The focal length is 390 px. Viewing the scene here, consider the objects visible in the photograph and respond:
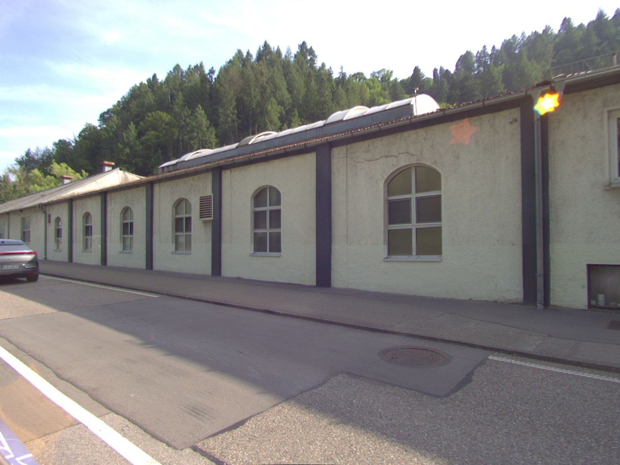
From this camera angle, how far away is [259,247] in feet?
44.3

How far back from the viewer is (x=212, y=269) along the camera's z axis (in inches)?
546

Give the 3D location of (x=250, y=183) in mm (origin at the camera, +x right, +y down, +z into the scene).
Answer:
(-1971, -1592, 12811)

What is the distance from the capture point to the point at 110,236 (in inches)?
775

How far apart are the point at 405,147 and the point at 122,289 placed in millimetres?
8975

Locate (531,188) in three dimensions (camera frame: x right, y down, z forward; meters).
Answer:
(4.22, -0.83, 7.51)

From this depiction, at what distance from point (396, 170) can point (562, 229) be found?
3.64 m

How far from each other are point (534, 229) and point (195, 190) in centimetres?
1157

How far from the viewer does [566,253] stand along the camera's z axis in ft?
23.7

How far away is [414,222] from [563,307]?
3357mm

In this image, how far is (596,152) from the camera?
6969mm

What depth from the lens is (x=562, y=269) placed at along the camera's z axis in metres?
7.25

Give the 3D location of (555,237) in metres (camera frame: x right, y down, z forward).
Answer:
(4.54, 0.10, 7.30)

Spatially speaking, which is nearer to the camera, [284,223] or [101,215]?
[284,223]

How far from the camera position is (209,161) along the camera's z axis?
23841 millimetres

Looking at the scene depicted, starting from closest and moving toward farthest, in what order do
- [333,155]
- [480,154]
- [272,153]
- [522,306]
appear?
[522,306]
[480,154]
[333,155]
[272,153]

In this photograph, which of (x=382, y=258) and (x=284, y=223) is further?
(x=284, y=223)

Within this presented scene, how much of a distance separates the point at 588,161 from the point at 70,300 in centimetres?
1191

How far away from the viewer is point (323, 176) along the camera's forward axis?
10656mm

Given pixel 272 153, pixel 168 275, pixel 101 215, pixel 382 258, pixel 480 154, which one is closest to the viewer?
pixel 480 154

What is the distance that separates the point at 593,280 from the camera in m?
7.01

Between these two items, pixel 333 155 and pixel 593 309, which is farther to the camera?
pixel 333 155

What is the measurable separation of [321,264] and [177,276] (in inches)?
293
